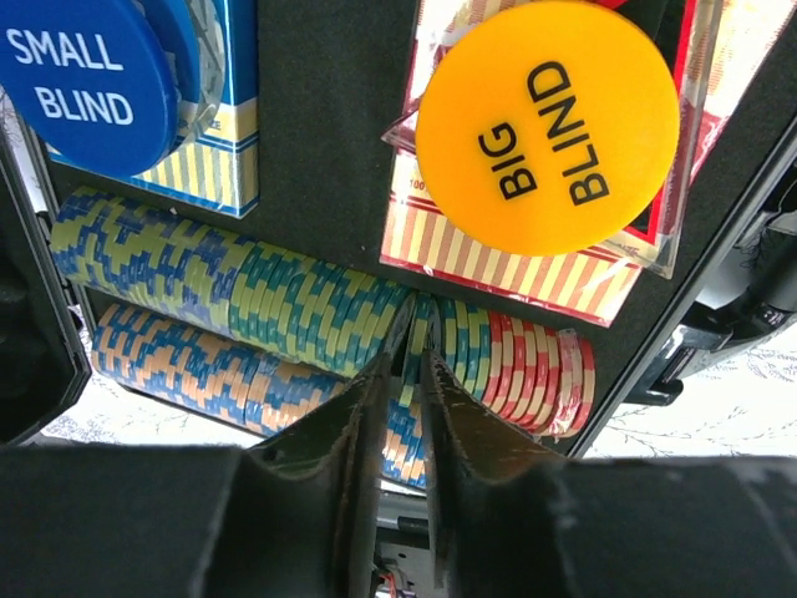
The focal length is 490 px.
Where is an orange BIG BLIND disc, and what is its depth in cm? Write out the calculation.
Position in the image: (546, 140)
Edges: (417, 127), (678, 127)
Size in the image = 678 - 417 = 261 px
Actual size ≈ 4.7 cm
Depth = focal length * actual size / size in the image = 490 * 4.7 / 261 = 8.8 cm
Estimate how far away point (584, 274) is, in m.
0.12
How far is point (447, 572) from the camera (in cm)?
9.5
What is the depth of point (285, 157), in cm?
13.4
